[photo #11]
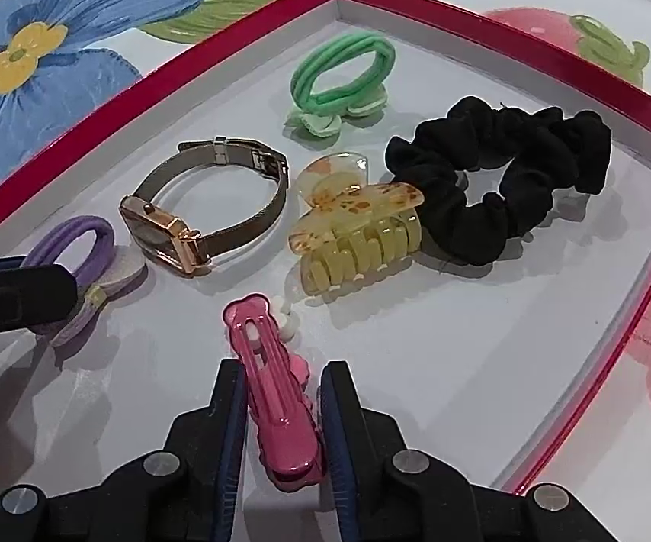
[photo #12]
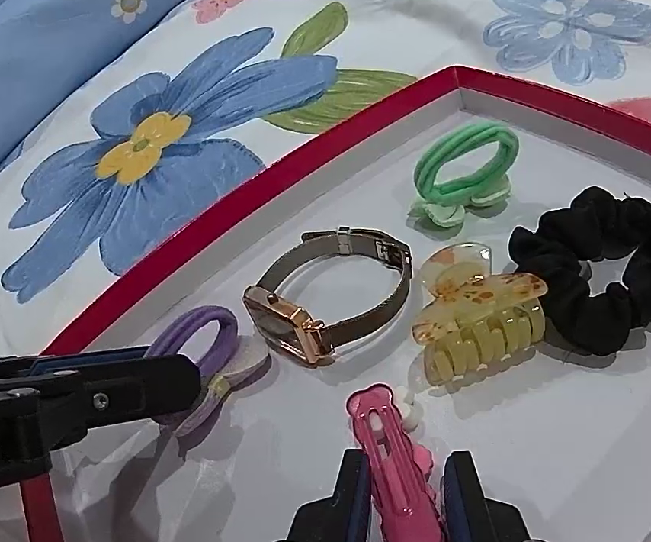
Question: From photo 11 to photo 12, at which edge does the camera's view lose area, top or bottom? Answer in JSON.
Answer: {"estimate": "bottom"}

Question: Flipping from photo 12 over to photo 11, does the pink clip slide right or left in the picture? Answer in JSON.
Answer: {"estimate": "left"}

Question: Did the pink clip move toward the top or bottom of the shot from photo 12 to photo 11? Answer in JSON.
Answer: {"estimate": "top"}

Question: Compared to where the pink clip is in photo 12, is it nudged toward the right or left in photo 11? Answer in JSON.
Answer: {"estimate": "left"}

